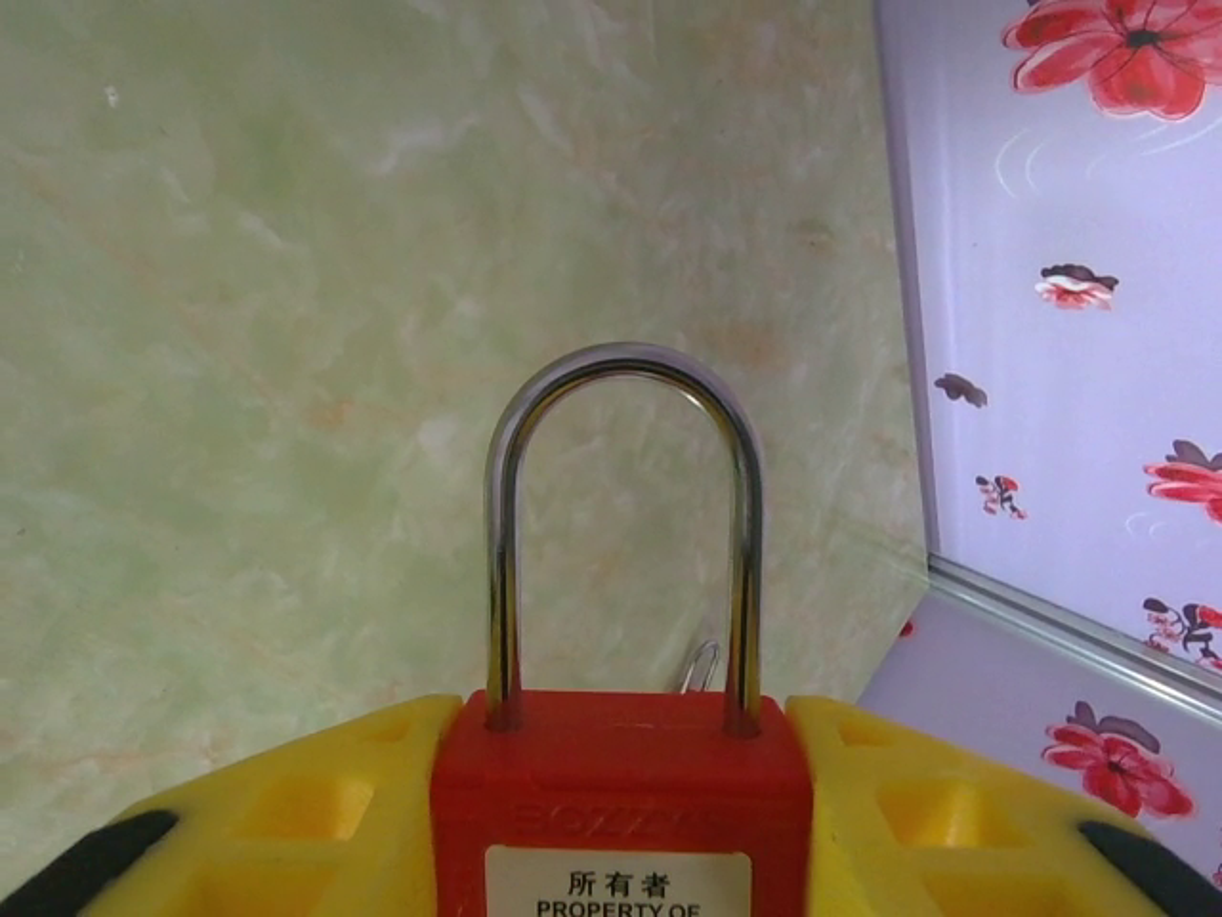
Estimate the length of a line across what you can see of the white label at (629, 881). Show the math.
Real size ~ 2.6 cm
Endpoints: (485, 881), (749, 881)
Size in pixels = 749 - 485 = 264 px
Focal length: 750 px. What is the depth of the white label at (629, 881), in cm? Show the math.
Distance from the camera = focal length * real size / size in pixels = 750 * 2.6 / 264 = 7.4 cm
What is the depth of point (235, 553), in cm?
23.0
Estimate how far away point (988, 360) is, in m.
0.557
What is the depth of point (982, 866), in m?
0.058
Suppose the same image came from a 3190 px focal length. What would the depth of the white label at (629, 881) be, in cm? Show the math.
Distance from the camera = focal length * real size / size in pixels = 3190 * 2.6 / 264 = 31.4 cm
